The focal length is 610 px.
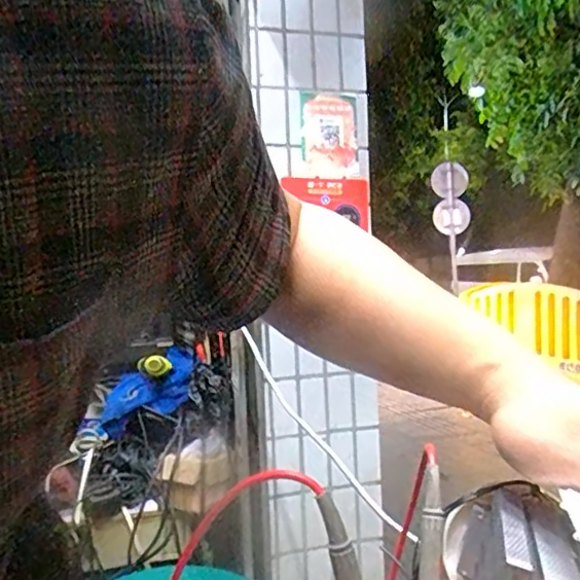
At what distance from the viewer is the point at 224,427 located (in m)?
1.09

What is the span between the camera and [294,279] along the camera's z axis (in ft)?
1.43

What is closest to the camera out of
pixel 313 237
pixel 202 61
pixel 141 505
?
pixel 202 61

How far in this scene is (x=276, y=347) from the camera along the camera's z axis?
1060 millimetres

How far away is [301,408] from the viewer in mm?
1103

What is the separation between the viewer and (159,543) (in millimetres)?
1069

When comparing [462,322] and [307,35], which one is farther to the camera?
[307,35]

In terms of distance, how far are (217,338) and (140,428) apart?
22.6 cm

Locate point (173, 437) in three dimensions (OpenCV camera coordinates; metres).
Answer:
(-0.215, 0.271, 1.120)

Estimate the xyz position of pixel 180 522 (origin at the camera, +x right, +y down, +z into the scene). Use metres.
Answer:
(-0.194, 0.412, 1.078)

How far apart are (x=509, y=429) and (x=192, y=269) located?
0.18 m

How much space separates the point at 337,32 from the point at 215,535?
934mm

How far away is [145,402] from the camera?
1.16 metres

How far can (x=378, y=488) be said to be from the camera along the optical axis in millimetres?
1149

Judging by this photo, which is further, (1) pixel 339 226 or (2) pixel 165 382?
(2) pixel 165 382

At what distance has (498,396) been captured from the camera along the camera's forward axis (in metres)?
0.33

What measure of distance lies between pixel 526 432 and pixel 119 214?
0.23 m

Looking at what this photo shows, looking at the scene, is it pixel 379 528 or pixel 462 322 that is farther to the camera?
pixel 379 528

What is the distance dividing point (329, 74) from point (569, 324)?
0.77m

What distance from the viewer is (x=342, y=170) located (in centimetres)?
111.1

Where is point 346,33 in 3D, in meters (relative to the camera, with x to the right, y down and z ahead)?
(0.103, -0.473, 1.122)

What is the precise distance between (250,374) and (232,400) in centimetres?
6.1

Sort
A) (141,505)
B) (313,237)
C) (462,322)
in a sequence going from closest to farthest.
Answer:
(462,322) < (313,237) < (141,505)
